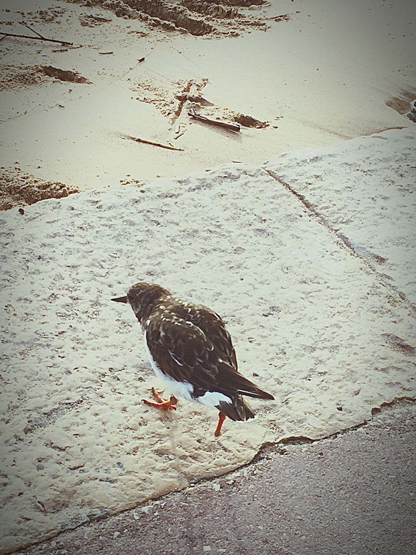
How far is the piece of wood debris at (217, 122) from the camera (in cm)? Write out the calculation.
Edge pixels: (188, 115), (240, 130)
Real size ≈ 33.6 cm
Size in pixels = √((240 - 188)² + (130 - 115)²) = 54 px
Focal length ≈ 610 px
Depth = focal length · real size / size in pixels = 610 · 33.6 / 54 = 379.6 cm
